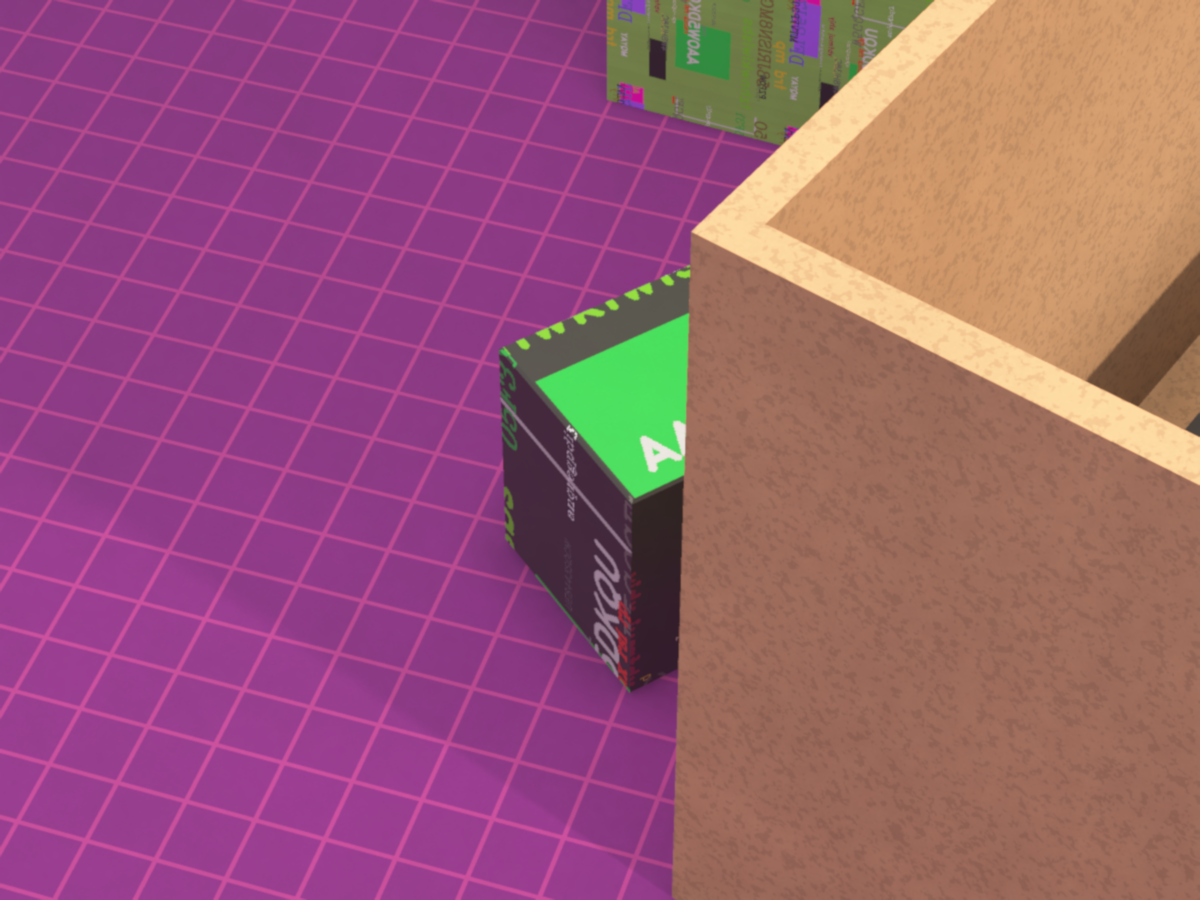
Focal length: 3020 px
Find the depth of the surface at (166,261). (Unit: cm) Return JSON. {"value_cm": 88.4}
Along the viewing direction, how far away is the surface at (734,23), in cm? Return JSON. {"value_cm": 89.1}
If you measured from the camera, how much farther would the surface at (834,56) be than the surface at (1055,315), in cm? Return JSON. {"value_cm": 14.3}
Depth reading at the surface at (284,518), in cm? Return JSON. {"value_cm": 81.5}
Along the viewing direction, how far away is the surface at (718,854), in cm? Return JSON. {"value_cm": 70.6}
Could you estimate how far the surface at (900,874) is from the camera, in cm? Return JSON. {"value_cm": 66.2}
